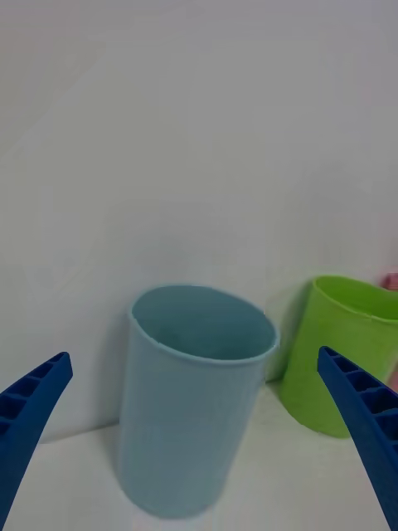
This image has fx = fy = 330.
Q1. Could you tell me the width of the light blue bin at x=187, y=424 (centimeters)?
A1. 14.5 centimeters

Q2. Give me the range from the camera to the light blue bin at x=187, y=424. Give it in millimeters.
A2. 317 millimeters or so.

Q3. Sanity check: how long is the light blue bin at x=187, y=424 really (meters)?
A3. Maybe 0.269 meters.

